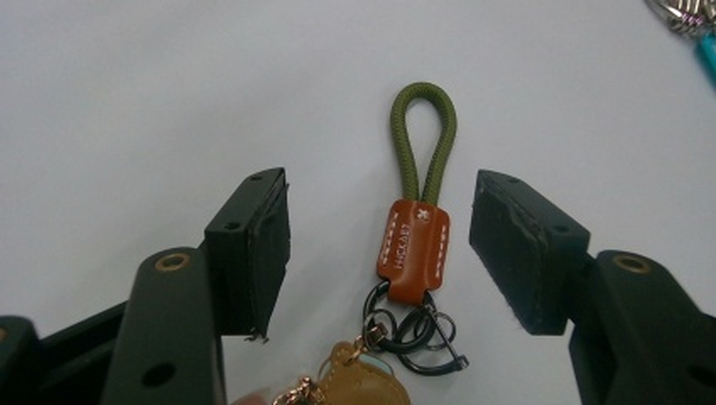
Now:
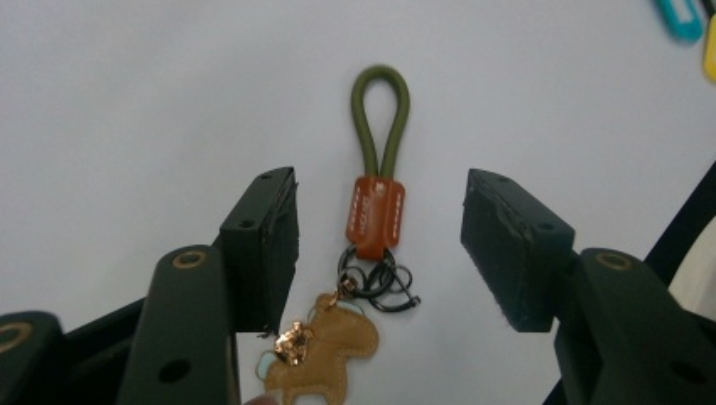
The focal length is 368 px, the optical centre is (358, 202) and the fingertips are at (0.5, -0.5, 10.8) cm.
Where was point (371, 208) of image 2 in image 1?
[411, 238]
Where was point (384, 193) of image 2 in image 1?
[427, 221]
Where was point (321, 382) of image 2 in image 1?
out of view
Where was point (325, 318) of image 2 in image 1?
[342, 375]
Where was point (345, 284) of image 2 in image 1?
[372, 331]
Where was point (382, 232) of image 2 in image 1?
[422, 268]
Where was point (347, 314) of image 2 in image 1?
[371, 373]
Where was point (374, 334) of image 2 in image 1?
[404, 402]
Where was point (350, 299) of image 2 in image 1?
[376, 353]
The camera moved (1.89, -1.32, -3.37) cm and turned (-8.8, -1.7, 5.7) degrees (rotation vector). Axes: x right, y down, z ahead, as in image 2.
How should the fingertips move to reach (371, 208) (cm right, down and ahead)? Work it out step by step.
In image 1: (411, 238)
Lens distortion: small
With the camera's turn undone = (411, 238) rotated by (8.8, 1.7, -5.7) degrees = (423, 175)
Parallax in x = 423 - 371 = 52 px
Pixels from centre = 423 - 358 = 65 px
Depth = (focal length * move right - pixels from centre * move ahead) / parallax = (368 * 1.89 - 65 * (-3.37)) / 52 = (695.52 - (-219.05)) / 52 = 914.57 / 52 = 17.6 cm
Right of the camera = (x - centre x) * depth / focal length = (371 - 358) * 17.6 / 368 = 0.6 cm
Down from the camera = (y - centre y) * depth / focal length = (208 - 202) * 17.6 / 368 = 0.3 cm
From the fingertips = (right, down, depth) - fingertips = (0.6, 0.3, 17.6) - (0.5, -0.5, 10.8) = (0.1, 0.8, 6.8) cm
Would the fingertips close on that exact spot? no
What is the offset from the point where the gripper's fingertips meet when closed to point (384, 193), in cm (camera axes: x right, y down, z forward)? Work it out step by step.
In image 1: (427, 221)
Lens distortion: small
With the camera's turn undone = (427, 221) rotated by (8.8, 1.7, -5.7) degrees = (438, 157)
Parallax in x = 438 - 384 = 54 px
Pixels from centre = 438 - 358 = 80 px
Depth = (focal length * move right - pixels from centre * move ahead) / parallax = (368 * 1.89 - 80 * (-3.37)) / 54 = (695.52 - (-269.6)) / 54 = 965.12 / 54 = 17.9 cm
Right of the camera = (x - centre x) * depth / focal length = (384 - 358) * 17.9 / 368 = 1.3 cm
Down from the camera = (y - centre y) * depth / focal length = (193 - 202) * 17.9 / 368 = -0.4 cm
From the fingertips = (right, down, depth) - fingertips = (1.3, -0.4, 17.9) - (0.5, -0.5, 10.8) = (0.8, 0.1, 7.1) cm
Would the fingertips close on that exact spot? no
